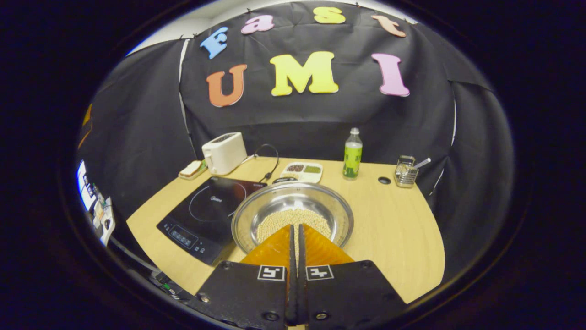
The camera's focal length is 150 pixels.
Prompt: Camera-to-steel pot at column 293, row 204 range (cm)? Just the number.
Response: 39.7

Prompt: Say which is nearer to the lens: the divided snack dish at column 301, row 172 or the black induction cooktop at column 208, row 211.
Response: black induction cooktop

Prompt: Camera-to-white toaster at column 224, row 152 range (cm)? Just the number.
Response: 58.1

Prompt: the depth at the wooden table at column 398, row 238 (cm)? Just the number.
Response: 26.2

Prompt: Which of the two, point column 233, row 132 or the green bottle at column 352, row 159, is further from the camera?
Response: point column 233, row 132

Prompt: Compute the depth of point column 242, row 121 in camera coordinates. Give it in cm. Just the number.
Response: 80.9

